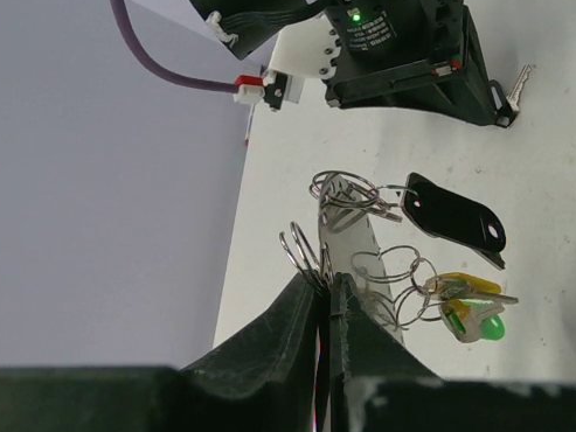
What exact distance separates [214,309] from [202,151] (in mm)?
282

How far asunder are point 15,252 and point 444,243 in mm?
592

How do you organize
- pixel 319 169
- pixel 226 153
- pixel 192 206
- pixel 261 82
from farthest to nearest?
pixel 226 153 > pixel 192 206 > pixel 319 169 > pixel 261 82

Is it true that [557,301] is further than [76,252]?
No

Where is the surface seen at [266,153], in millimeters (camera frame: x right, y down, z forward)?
(-31, -100, 826)

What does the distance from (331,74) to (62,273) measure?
548mm

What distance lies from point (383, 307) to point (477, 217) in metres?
0.057

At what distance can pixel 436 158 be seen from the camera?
0.443 m

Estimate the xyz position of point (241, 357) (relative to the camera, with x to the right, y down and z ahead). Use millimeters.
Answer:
(-7, 23, 83)

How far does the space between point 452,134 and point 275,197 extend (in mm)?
354

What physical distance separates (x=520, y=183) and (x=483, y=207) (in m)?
0.183

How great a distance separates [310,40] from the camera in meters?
0.379

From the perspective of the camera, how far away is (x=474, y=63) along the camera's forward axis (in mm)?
333

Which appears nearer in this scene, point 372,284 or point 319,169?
point 372,284

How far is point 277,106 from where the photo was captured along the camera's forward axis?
0.407 meters

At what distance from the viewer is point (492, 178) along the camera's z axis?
1.233 ft

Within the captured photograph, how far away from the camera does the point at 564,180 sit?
0.316 meters

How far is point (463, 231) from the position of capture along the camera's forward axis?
0.183 meters

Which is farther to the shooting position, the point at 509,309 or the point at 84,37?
the point at 84,37

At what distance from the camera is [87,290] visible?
75.8cm

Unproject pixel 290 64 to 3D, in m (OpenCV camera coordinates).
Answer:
(0.003, -0.113, 0.382)

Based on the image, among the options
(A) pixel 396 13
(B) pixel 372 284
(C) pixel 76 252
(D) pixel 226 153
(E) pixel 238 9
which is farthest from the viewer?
(D) pixel 226 153

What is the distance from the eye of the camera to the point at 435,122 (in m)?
0.461
